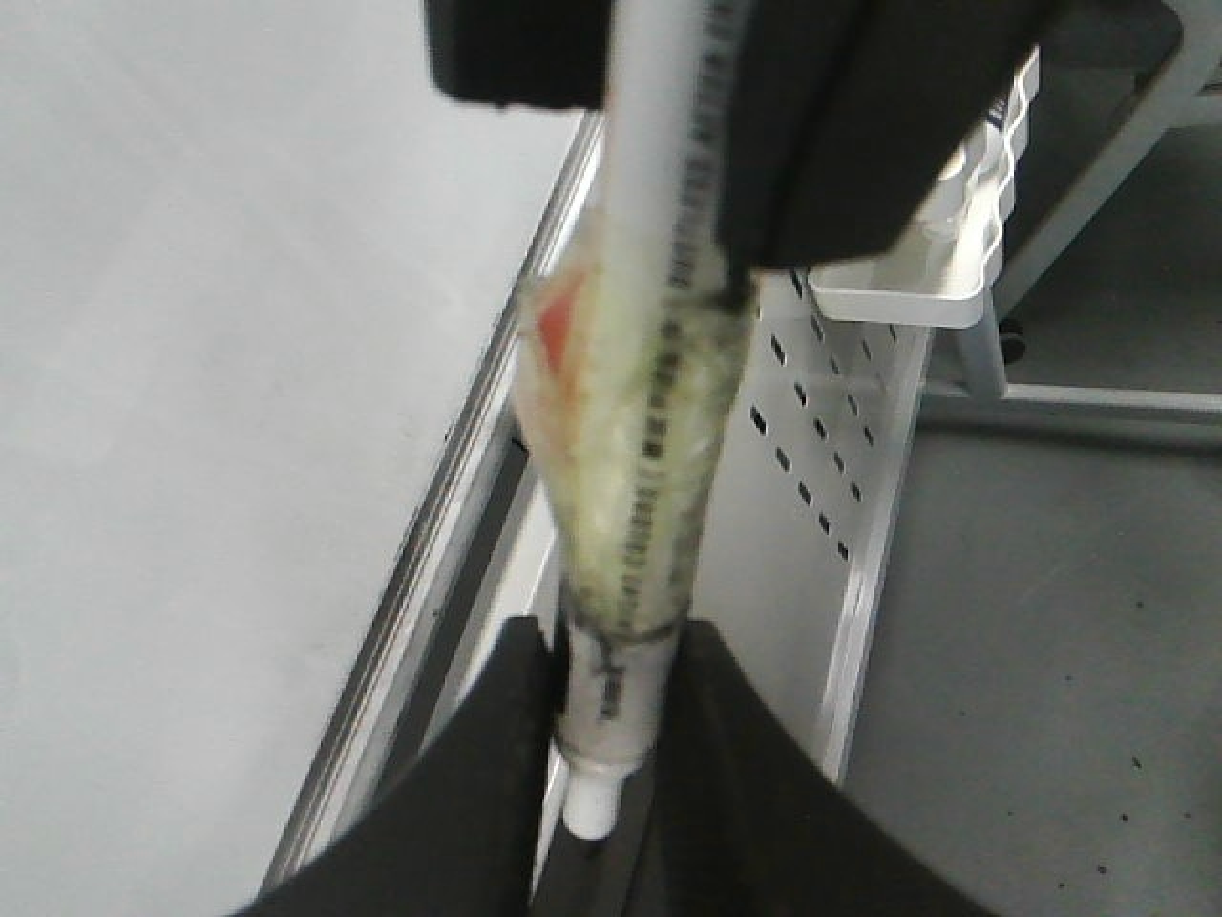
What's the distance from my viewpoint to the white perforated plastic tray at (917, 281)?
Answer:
0.477 metres.
